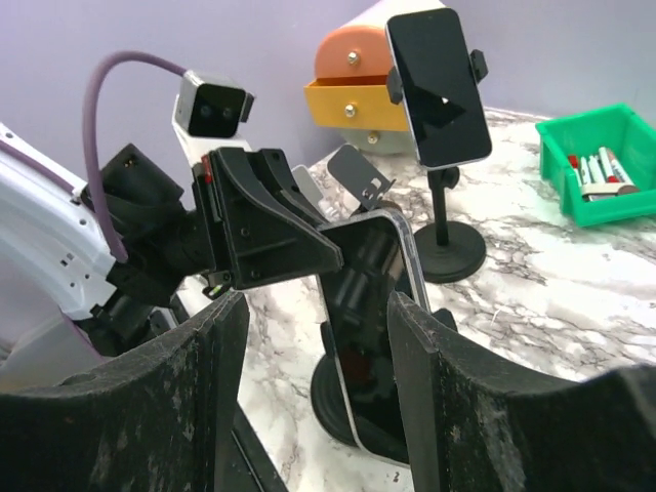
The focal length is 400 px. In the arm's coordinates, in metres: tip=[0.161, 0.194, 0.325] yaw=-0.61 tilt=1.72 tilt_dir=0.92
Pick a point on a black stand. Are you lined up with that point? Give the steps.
Black stand: at (449, 246)
Going straight down, the gripper lands at: (394, 458)
Offset right in the image ~ 0.086 m
Offset up in the image ~ 0.325 m
Image right, in the arm's axes = (cos(yaw), sin(yaw)) = (cos(-0.61), sin(-0.61)) = (0.820, -0.573)
Image up, in the arm's axes = (-sin(yaw), cos(yaw)) = (0.573, 0.820)
Move = offset right * image right + offset up * image up = 0.086 * (0.820, -0.573) + 0.325 * (0.573, 0.820) = (0.257, 0.217) m
New position = tip + move = (0.161, 0.194) + (0.257, 0.217) = (0.418, 0.411) m
Length of the move = sqrt(0.257**2 + 0.217**2) = 0.336 m
Lined up (within 0.02 m)? 0.336 >= 0.02, so no
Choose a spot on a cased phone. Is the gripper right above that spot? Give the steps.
Cased phone: at (374, 240)
Going straight down, the gripper lands at: (394, 458)
Offset right in the image ~ 0.019 m, after correcting for the viewing angle (in raw pixels, the point is left of the landing spot)
Offset up in the image ~ 0.071 m
Image right, in the arm's axes = (cos(yaw), sin(yaw)) = (cos(-0.61), sin(-0.61)) = (0.820, -0.573)
Image up, in the arm's axes = (-sin(yaw), cos(yaw)) = (0.573, 0.820)
Move = offset right * image right + offset up * image up = 0.019 * (0.820, -0.573) + 0.071 * (0.573, 0.820) = (0.056, 0.047) m
New position = tip + move = (0.161, 0.194) + (0.056, 0.047) = (0.217, 0.241) m
Length of the move = sqrt(0.056**2 + 0.047**2) = 0.073 m
Lined up (within 0.02 m)? 0.073 >= 0.02, so no
